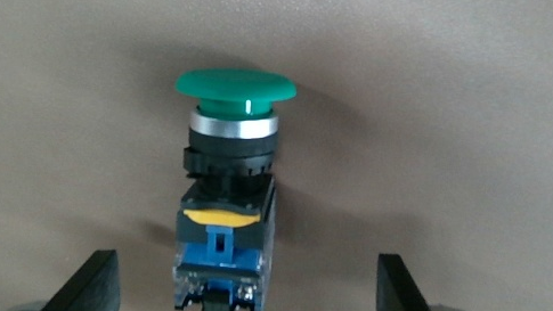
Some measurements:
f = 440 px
| the green cap fingertip range | 7.1cm |
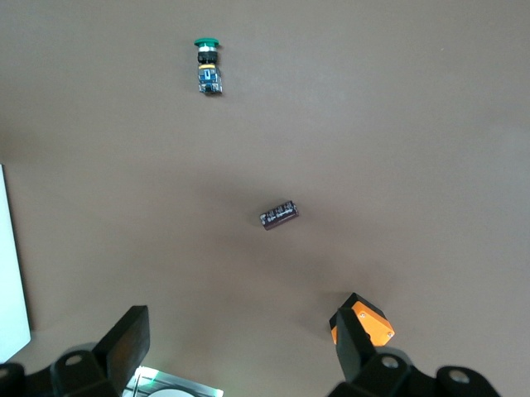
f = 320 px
| the green cap fingertip range | 44.0cm |
